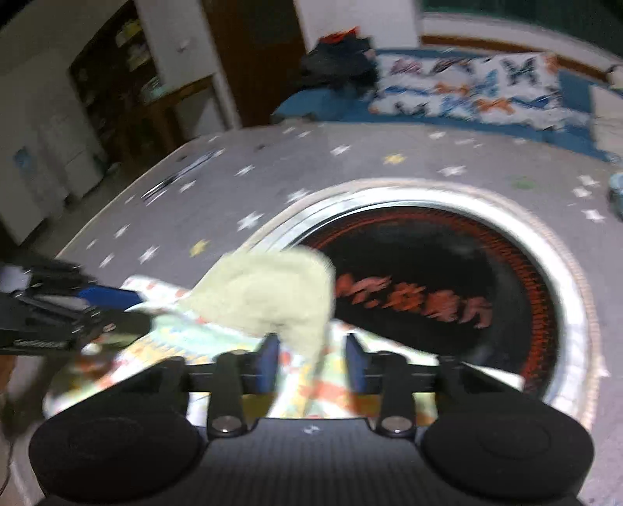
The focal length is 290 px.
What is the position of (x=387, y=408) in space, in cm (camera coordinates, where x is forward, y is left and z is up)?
(6.3, -1.8, -3.4)

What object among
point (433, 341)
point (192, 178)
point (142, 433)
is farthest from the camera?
point (192, 178)

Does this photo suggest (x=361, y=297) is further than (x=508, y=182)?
No

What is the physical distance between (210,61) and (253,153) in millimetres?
2463

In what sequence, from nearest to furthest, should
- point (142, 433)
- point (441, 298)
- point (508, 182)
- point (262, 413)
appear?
point (142, 433) < point (262, 413) < point (441, 298) < point (508, 182)

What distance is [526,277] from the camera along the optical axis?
0.206 metres

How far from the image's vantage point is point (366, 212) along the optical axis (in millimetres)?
306

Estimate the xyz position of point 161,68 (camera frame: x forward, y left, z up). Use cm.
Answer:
(224.8, 163.3, 217.1)

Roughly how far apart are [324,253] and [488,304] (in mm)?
152

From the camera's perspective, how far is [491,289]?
0.206 metres

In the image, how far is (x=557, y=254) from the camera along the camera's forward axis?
8.39 inches

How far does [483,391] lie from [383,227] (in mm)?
230

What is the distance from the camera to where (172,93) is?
1.827 m

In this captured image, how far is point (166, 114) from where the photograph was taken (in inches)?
73.21

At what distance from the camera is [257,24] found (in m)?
1.691

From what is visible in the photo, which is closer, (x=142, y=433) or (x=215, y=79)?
(x=142, y=433)

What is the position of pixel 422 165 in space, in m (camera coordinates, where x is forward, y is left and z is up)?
(0.371, -0.156, 0.147)

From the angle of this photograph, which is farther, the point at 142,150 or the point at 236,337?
the point at 142,150

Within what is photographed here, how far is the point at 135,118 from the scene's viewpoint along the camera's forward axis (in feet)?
6.477

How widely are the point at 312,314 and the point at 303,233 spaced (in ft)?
0.379

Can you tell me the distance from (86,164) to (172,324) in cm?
455.6

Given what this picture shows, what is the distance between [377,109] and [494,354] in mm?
1654

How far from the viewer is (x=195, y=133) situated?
8.857 ft
